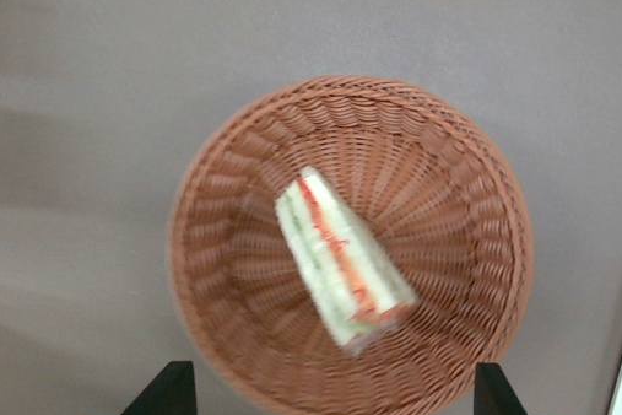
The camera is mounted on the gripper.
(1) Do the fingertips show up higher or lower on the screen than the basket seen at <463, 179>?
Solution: Lower
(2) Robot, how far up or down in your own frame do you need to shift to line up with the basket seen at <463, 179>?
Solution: Up 4.4 cm
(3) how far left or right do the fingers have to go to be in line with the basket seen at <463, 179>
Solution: Right 8.8 cm
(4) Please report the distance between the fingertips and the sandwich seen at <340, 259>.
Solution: Around 17.4 cm
